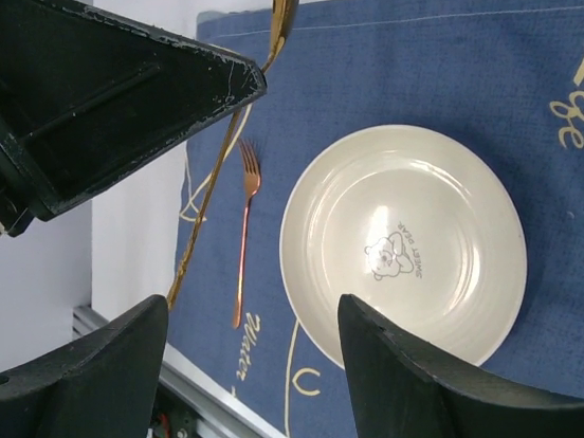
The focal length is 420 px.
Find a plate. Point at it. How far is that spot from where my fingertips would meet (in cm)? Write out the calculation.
Where the fingertips would meet: at (251, 302), depth ≈ 14.9 cm
Plate: at (400, 220), depth ≈ 32.4 cm
Ahead = object depth - fingertip depth = 32.4 - 14.9 = 17.5 cm
Right of the fingertips ≈ 11.2 cm
Down from the fingertips ≈ -4.0 cm
Total distance = √(ahead² + right² + down²) = √(17.5² + 11.2² + (-4.0)²) = 21.2 cm
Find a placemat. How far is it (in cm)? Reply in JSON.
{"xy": [493, 68], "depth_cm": 26.7}
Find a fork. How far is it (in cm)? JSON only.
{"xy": [252, 168], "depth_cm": 43.6}
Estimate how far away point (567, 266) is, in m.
0.253
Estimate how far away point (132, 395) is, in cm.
10.7
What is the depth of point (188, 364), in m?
0.555
